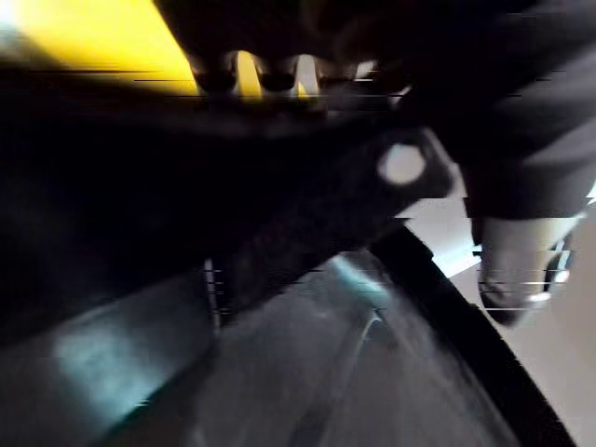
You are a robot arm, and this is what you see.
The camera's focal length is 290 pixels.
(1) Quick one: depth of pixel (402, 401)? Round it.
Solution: 6 cm
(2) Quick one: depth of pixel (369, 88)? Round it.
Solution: 8 cm
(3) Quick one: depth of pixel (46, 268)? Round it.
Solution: 8 cm
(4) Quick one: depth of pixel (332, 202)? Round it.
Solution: 9 cm
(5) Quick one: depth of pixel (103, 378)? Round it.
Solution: 8 cm
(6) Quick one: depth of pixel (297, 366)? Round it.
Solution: 6 cm
